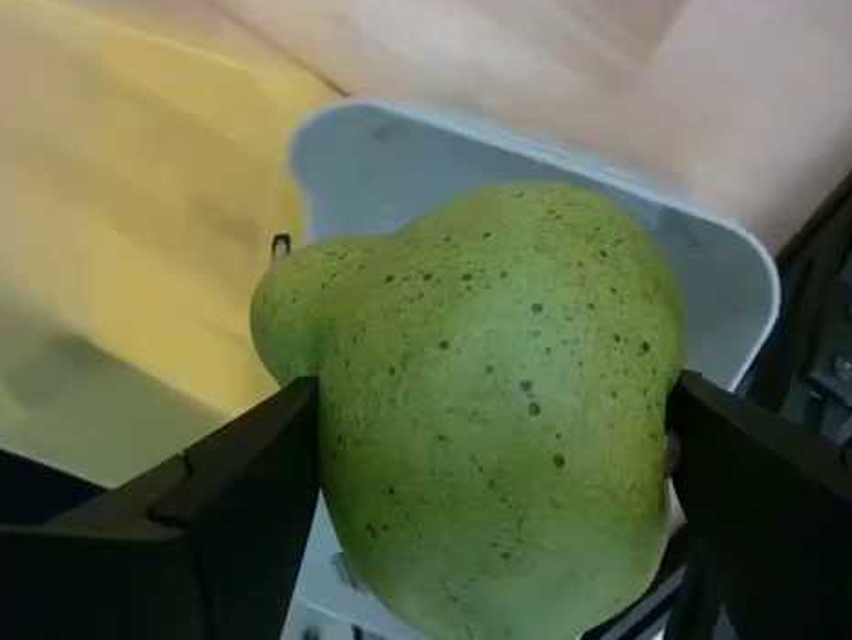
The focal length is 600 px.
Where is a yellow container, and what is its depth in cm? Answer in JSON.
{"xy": [114, 192], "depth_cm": 27.1}
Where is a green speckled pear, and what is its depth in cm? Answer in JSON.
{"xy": [483, 330], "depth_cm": 8.7}
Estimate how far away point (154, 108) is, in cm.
25.0
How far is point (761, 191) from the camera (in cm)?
22.0
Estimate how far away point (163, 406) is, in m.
0.298
